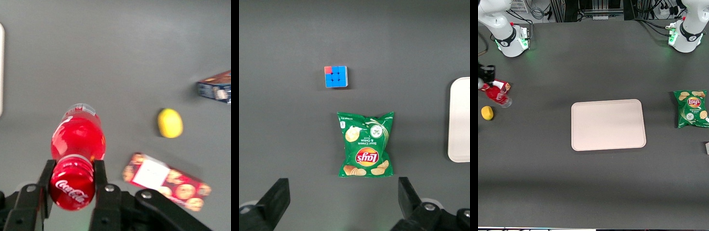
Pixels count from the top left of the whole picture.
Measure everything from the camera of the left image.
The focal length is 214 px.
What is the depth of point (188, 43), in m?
0.57
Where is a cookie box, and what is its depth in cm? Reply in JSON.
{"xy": [167, 182], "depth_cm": 59.7}
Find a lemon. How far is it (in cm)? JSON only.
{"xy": [170, 123], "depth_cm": 56.4}
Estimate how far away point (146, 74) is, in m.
0.58
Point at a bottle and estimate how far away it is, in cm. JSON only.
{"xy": [76, 159], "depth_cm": 14.1}
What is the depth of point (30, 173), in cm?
61.2
